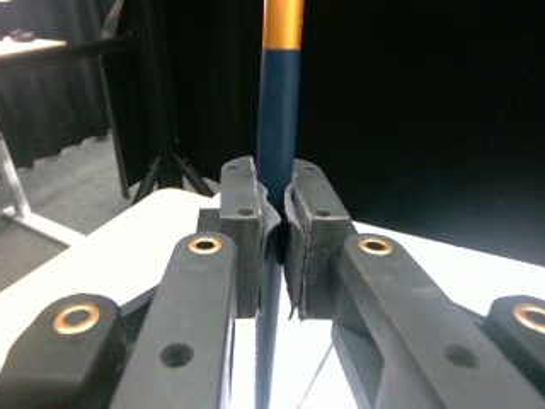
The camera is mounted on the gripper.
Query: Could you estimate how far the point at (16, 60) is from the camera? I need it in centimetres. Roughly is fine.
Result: 85cm.
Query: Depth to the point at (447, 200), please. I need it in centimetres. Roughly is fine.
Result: 93cm.
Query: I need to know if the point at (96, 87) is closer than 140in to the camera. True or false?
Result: True.
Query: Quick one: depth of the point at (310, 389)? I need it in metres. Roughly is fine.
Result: 0.23m.
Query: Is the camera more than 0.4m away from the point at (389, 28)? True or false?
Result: True.
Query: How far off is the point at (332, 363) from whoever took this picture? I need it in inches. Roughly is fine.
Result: 10in.
